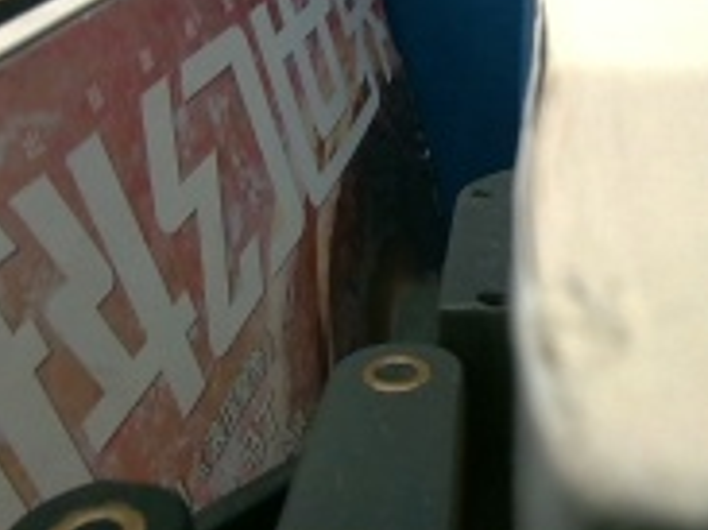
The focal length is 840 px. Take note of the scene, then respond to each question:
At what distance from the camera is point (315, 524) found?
0.066 m

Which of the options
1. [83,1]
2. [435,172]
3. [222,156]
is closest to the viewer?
[83,1]

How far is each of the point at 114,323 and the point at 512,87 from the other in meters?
0.153

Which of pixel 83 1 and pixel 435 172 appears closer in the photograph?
pixel 83 1

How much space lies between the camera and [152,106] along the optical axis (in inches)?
4.81

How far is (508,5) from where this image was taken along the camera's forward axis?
0.726 feet

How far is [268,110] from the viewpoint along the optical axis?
154mm

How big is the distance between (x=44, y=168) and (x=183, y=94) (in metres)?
0.032

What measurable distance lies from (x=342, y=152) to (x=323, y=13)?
30mm

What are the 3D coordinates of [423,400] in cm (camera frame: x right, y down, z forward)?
(0.6, 1.2, 7.7)

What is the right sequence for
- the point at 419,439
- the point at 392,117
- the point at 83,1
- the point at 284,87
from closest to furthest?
the point at 419,439, the point at 83,1, the point at 284,87, the point at 392,117

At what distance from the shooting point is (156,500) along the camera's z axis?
2.90 inches

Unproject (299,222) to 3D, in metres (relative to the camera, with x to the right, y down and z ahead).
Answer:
(-0.009, -0.008, 0.163)

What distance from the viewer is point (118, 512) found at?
7.3cm

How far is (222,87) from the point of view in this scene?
0.139 m

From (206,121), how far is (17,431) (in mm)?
55

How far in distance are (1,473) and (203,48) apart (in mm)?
68

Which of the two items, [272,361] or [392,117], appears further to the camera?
[392,117]

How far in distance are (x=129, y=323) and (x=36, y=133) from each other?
0.027 metres

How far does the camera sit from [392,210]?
212 millimetres

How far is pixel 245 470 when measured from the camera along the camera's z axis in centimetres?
14.0

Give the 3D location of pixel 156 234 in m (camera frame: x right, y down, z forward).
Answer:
(-0.026, -0.005, 0.121)

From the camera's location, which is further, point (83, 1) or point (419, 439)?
point (83, 1)
